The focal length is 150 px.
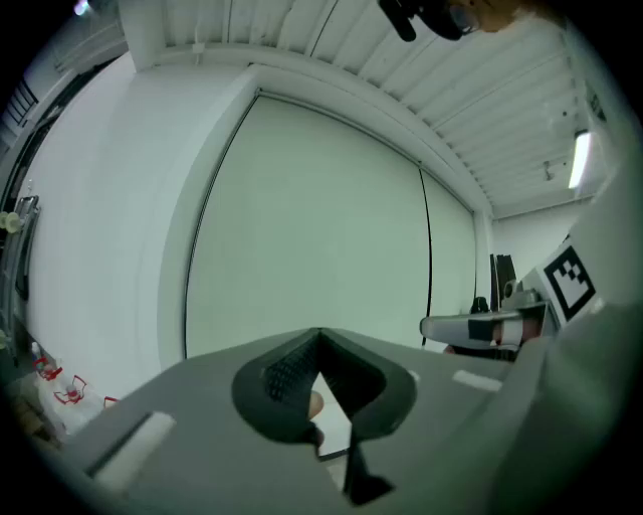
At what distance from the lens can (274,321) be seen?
65.0cm

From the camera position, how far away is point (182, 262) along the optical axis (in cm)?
50.2

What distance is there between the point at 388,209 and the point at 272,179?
30.69 inches

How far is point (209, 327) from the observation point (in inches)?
21.41

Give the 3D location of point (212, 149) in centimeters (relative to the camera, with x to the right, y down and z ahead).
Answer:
(-49.5, -49.3, 52.7)

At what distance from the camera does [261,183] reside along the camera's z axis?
71.1cm

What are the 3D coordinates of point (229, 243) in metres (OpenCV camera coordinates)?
(-0.407, -0.055, 0.626)

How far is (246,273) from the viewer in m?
0.636

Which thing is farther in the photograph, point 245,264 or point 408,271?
point 408,271

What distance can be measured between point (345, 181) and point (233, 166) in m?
0.651

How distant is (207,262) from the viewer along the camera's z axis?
0.583 metres

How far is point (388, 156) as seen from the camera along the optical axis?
1.103 metres

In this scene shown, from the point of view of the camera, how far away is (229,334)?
57.1 cm

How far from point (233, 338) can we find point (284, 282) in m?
0.350

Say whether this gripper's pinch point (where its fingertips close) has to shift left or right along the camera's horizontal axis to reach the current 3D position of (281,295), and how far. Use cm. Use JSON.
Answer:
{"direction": "left", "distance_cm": 18.4}

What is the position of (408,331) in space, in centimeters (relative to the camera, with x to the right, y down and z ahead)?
(62.8, 53.6, 92.5)

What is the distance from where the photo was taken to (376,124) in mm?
969

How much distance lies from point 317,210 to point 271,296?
1.624 feet

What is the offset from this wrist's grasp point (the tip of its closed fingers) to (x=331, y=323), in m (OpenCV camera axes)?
(0.049, 0.292, 0.629)

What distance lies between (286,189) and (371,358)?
823 mm

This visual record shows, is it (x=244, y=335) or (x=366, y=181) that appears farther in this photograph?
(x=366, y=181)

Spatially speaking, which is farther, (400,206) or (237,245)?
(400,206)

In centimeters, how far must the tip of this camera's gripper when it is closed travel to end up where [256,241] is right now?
64.4

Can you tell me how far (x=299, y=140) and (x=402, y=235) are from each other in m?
0.948

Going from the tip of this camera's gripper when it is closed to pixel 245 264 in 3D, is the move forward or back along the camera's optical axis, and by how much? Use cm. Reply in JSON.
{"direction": "forward", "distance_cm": 52.9}
